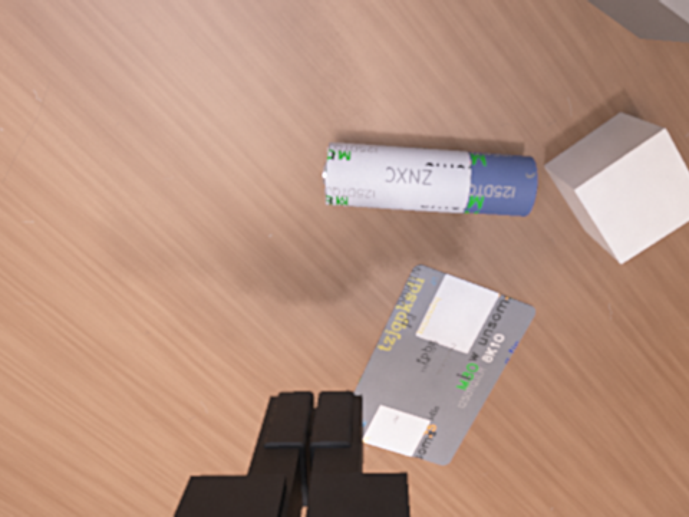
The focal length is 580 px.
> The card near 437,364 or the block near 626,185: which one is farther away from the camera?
The card.
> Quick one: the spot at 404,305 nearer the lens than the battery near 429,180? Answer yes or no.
No.
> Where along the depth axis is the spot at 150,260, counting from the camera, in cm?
22 centimeters.
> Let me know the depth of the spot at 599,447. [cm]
26 centimeters.
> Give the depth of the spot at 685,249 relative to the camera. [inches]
9 inches.
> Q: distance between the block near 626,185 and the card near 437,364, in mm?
104 millimeters.
